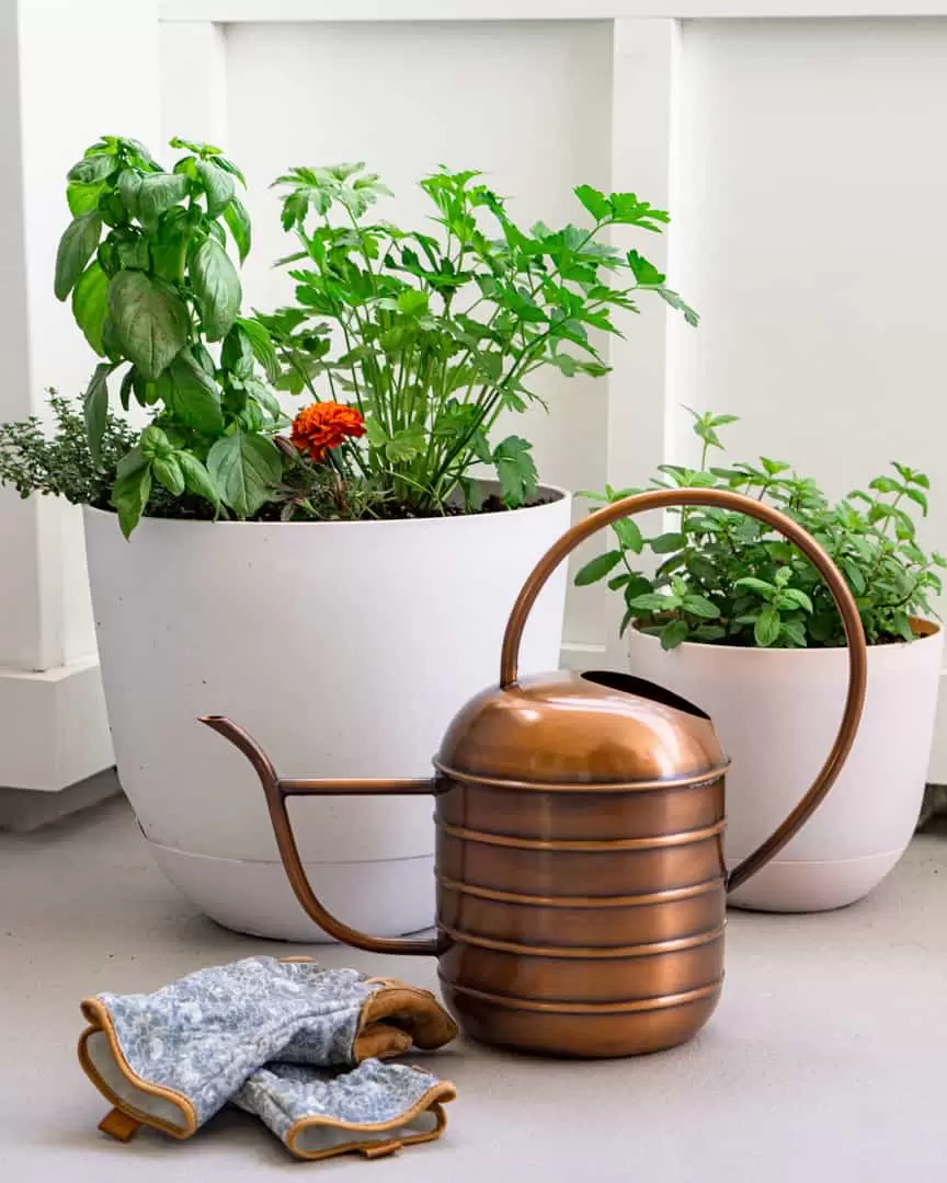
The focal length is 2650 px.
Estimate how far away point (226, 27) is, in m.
2.188
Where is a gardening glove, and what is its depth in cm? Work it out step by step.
Location: (242, 1035)
Opposite edges: (83, 1067), (431, 996)
Size in pixels = √((431 - 83)² + (1067 - 996)²) = 355 px
True size ≈ 20.4 cm
Distance from the camera = focal length × true size / size in pixels = 2650 × 20.4 / 355 = 152.3 cm
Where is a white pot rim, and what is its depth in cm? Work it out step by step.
Location: (367, 524)
Opposite edges: (87, 510), (570, 496)
Size in pixels = √((570 - 87)² + (510 - 496)²) = 483 px
True size ≈ 31.5 cm
Distance from the camera = focal length × true size / size in pixels = 2650 × 31.5 / 483 = 172.8 cm
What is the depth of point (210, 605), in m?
1.714
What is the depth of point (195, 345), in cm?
173.2
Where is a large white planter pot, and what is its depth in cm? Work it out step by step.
Location: (306, 691)
Opposite edges: (146, 840), (565, 496)
Size in pixels = √((565 - 146)² + (840 - 496)²) = 542 px
True size ≈ 35.6 cm
Distance from the camera = focal length × true size / size in pixels = 2650 × 35.6 / 542 = 174.1 cm
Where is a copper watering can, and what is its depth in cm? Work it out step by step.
Location: (578, 839)
Opposite edges: (464, 1029), (777, 513)
Size in pixels = √((777 - 464)² + (1029 - 513)²) = 604 px
True size ≈ 35.8 cm
Distance from the camera = focal length × true size / size in pixels = 2650 × 35.8 / 604 = 157.1 cm
